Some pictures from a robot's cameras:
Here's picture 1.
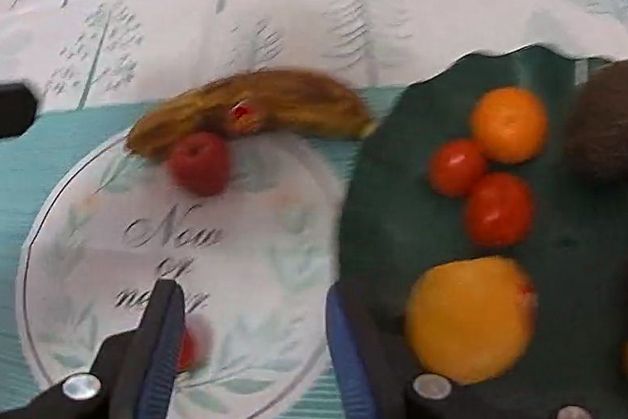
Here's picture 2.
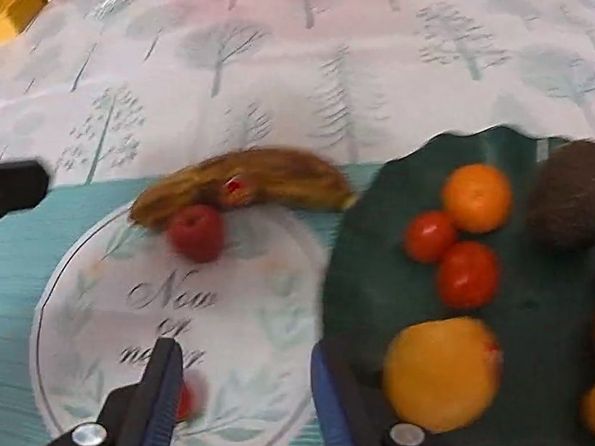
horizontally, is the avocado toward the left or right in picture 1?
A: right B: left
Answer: A: right
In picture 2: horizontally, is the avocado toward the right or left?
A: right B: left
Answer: A: right
